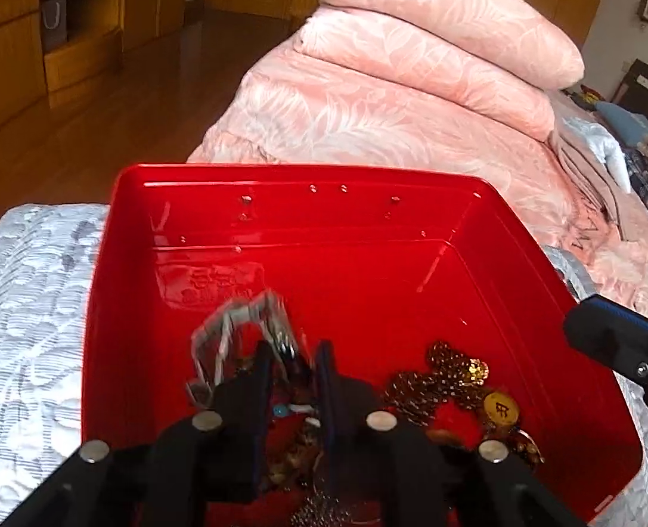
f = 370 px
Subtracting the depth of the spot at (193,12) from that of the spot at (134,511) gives -105 inches.
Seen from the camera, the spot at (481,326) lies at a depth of 10 inches.
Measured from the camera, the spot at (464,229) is 11 inches away.
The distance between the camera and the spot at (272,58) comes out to 26 inches.
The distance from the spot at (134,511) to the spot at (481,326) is 9 inches.
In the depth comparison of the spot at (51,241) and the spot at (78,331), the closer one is the spot at (78,331).
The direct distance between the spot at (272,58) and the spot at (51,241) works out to 25 inches.
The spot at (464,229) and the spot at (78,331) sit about 11 inches from each other.
